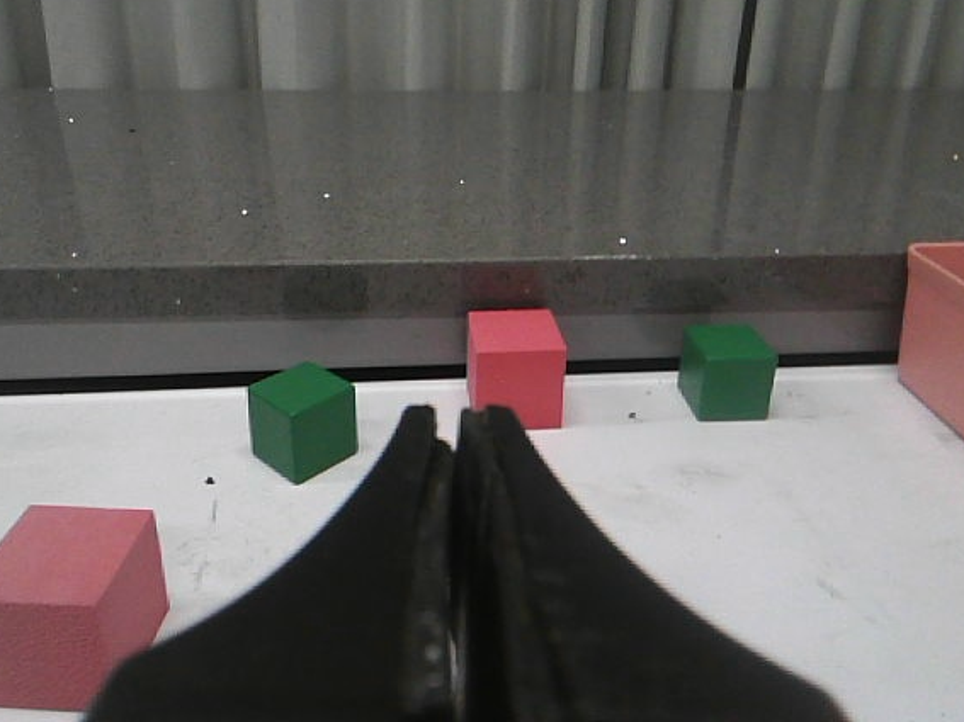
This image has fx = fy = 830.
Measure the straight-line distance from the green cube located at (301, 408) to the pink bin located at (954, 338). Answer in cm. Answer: Close to 42.1 cm.
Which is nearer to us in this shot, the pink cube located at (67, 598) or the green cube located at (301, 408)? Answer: The pink cube is in front.
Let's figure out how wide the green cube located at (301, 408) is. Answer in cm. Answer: I'd put it at 7.0 cm.
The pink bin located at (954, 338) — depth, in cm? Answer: About 54.9 cm.
